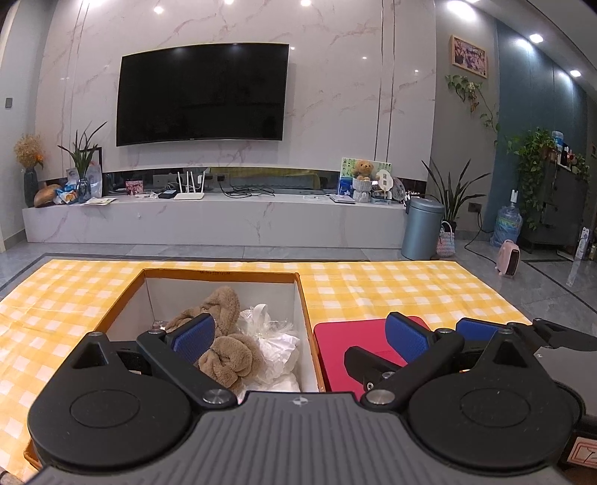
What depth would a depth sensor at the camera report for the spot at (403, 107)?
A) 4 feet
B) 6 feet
B) 6 feet
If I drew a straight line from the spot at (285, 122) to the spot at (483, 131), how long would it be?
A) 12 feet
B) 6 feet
B) 6 feet
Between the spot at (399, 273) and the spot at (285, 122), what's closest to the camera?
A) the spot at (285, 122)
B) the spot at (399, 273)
B) the spot at (399, 273)
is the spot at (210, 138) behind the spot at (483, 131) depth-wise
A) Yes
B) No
B) No
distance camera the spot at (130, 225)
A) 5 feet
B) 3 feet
A) 5 feet
